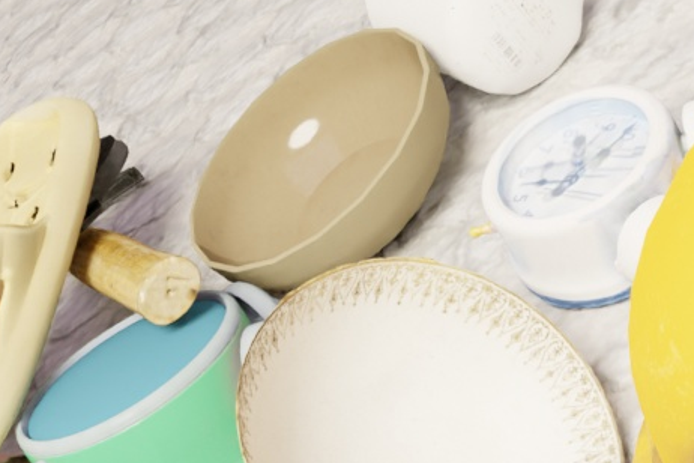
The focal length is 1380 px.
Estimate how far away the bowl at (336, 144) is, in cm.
70.3
